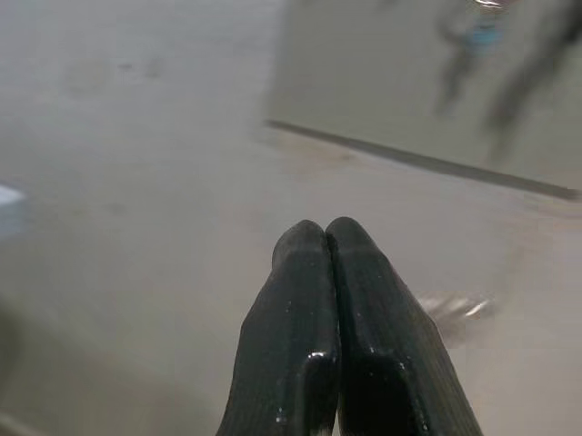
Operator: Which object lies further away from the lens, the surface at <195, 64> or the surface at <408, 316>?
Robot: the surface at <195, 64>
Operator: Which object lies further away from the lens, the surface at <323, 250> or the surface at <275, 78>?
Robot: the surface at <275, 78>
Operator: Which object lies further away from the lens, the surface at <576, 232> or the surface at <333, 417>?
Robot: the surface at <576, 232>
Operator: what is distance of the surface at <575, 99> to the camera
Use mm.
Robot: 273 mm
